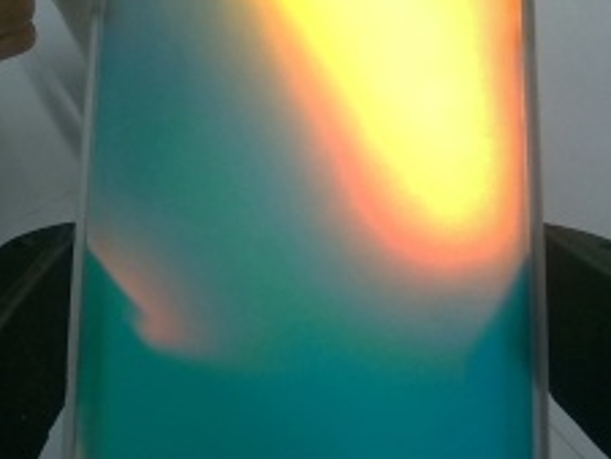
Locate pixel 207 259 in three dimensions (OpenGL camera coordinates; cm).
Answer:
(-1.4, -0.4, -8.1)

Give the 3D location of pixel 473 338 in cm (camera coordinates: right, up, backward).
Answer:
(2.3, -1.5, -8.5)

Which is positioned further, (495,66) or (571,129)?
(571,129)

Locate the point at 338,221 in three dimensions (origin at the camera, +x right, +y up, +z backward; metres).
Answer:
(0.004, 0.001, -0.084)

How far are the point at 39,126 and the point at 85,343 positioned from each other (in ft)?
1.05

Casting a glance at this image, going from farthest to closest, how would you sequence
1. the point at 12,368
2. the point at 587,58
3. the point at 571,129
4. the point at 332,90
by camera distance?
the point at 587,58 → the point at 571,129 → the point at 332,90 → the point at 12,368

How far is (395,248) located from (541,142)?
25.2cm

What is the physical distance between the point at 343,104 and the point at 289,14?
0.02m

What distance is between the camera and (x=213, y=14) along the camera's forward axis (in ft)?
0.28

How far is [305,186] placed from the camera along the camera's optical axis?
84mm

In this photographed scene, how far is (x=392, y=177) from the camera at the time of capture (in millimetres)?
86

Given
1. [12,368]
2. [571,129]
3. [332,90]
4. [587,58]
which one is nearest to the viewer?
[12,368]

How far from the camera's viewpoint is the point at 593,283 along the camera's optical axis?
84 mm

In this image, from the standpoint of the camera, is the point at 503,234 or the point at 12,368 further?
the point at 503,234

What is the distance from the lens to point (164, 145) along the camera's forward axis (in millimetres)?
83

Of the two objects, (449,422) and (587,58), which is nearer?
(449,422)

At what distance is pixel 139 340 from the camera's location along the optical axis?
79mm

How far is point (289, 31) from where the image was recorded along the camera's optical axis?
0.284 ft

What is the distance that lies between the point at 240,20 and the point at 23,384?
0.06 metres

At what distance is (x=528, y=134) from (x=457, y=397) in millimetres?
40

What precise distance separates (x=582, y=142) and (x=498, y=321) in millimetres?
253

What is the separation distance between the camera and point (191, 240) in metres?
0.08

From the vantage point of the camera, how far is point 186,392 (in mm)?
79
